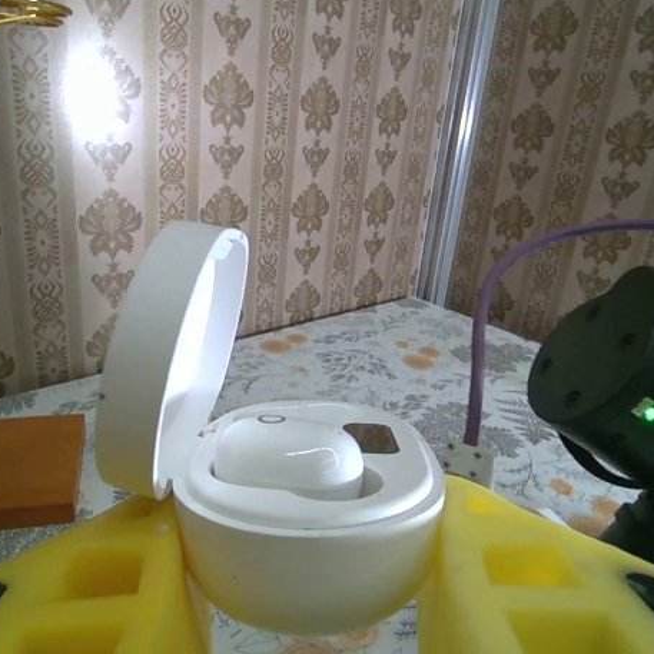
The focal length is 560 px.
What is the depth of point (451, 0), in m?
0.82
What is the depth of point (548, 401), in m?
0.21
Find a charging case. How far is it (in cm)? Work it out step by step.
Position in the image: (294, 564)
Endpoints: (124, 302), (394, 610)
Size in pixels = √((394 - 124)² + (610 - 302)²) = 410 px
Actual size ≈ 5.1 cm
Depth = focal length × actual size / size in pixels = 560 × 5.1 / 410 = 7.0 cm
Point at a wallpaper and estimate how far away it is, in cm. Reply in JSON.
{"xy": [618, 113], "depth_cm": 73.1}
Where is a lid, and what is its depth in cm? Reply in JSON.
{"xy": [166, 361], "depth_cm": 6.3}
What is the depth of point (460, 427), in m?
0.57
